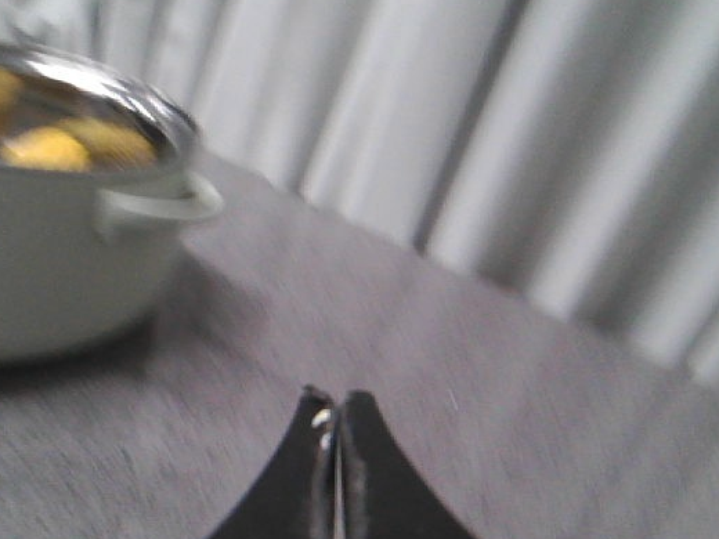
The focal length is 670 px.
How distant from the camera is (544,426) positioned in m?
0.513

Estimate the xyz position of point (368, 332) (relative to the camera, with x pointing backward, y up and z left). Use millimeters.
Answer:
(-557, -52, -7)

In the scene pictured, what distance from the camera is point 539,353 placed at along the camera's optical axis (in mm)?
621

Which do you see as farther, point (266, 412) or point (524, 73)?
point (524, 73)

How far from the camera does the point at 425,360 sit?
545mm

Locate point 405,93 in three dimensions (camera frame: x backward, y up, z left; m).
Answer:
(-0.694, 0.181, -0.047)

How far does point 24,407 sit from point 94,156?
0.675 feet

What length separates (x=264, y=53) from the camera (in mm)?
756

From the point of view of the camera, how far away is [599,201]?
67.5cm

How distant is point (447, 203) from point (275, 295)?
260 millimetres

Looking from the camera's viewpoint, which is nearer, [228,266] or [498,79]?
[228,266]

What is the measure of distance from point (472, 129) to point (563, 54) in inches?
4.71

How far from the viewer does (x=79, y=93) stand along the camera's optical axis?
0.500 meters

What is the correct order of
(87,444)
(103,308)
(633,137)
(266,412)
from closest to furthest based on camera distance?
(87,444), (103,308), (266,412), (633,137)

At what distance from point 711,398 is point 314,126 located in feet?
1.621

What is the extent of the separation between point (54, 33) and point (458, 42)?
1.857ft

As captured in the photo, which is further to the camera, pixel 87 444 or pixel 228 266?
pixel 228 266

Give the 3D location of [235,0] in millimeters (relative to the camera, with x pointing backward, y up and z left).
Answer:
(-772, 309, 142)

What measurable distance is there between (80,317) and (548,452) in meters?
0.323

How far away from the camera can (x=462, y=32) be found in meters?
0.663

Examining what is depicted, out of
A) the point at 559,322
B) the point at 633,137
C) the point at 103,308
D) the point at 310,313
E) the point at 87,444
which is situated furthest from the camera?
the point at 559,322

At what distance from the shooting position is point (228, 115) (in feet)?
2.652

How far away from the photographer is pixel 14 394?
1.205ft
